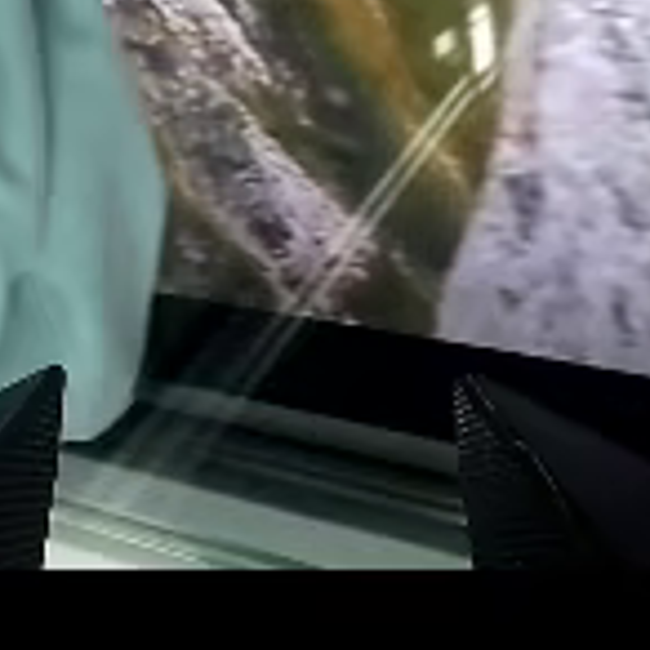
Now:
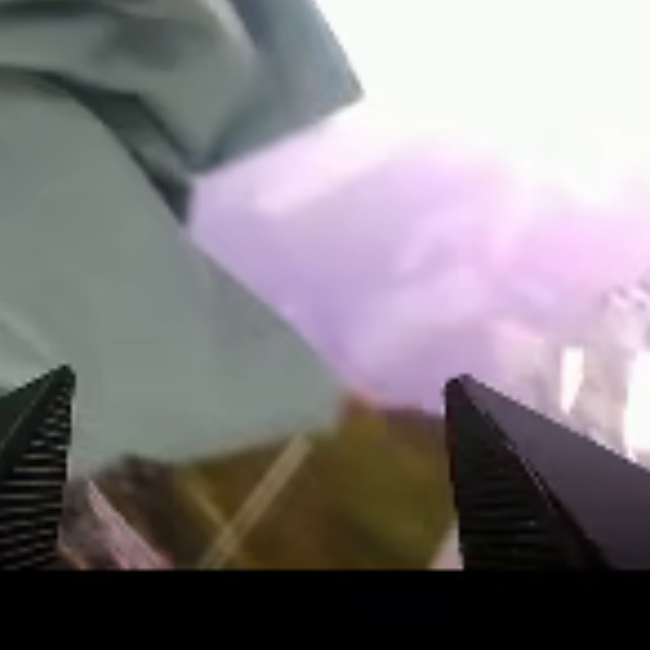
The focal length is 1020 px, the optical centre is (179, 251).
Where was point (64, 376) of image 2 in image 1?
on the gripper
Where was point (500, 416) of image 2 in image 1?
on the gripper
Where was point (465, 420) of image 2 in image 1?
on the gripper
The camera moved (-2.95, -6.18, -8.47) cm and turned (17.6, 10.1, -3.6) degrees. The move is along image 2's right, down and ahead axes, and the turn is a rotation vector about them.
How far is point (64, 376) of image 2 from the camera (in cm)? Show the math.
Match in image 1: it moves with the camera, so can't triangulate
Depth ≈ 16.4 cm
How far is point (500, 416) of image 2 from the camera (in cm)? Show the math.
Match in image 1: it moves with the camera, so can't triangulate
Depth ≈ 14.4 cm
